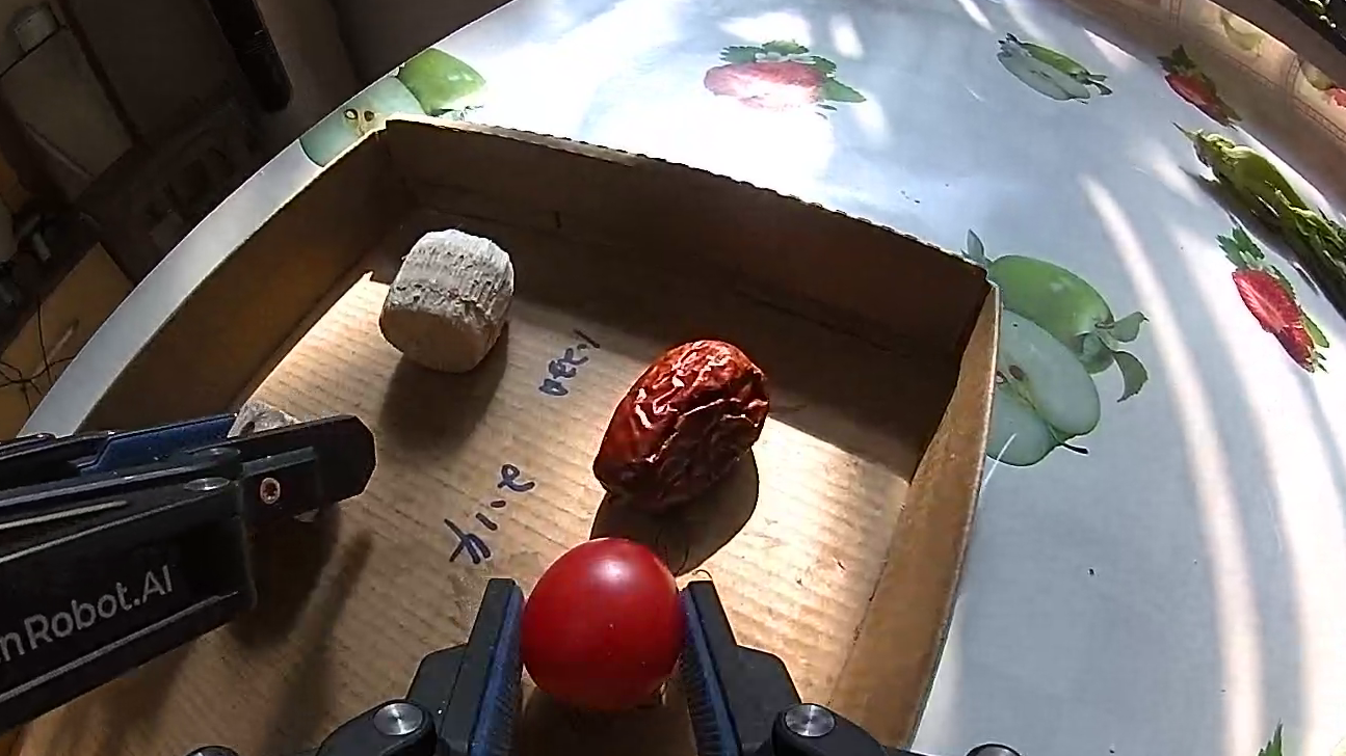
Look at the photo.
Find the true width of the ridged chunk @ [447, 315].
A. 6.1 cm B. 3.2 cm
B
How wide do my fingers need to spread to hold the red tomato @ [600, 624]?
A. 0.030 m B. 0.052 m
A
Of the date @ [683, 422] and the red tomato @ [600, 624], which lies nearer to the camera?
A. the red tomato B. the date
A
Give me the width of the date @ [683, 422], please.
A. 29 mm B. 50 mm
A
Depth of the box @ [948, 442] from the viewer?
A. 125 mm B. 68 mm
A
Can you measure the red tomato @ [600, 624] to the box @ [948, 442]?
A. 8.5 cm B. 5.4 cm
A
